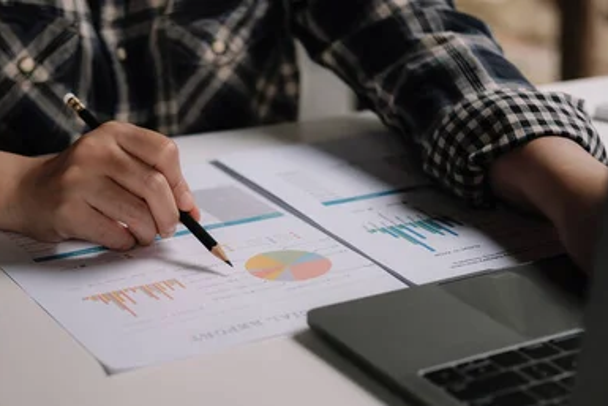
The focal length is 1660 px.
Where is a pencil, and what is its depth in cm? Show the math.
Location: (182, 215)
Edges: (65, 95), (232, 266)
Span in the image = √((232 - 65)² + (266 - 95)²) = 239 px
Physical span ≈ 14.4 cm
Depth = focal length · physical span / span in the image = 1660 · 14.4 / 239 = 100.0 cm
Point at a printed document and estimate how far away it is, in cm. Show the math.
Location: (190, 280)
Edges: (29, 293), (398, 280)
Span in the image = √((398 - 29)² + (293 - 280)²) = 369 px
Physical span ≈ 21.2 cm
Depth = focal length · physical span / span in the image = 1660 · 21.2 / 369 = 95.4 cm
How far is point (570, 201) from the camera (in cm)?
99.8
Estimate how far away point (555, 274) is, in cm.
94.7
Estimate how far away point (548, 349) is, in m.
0.845
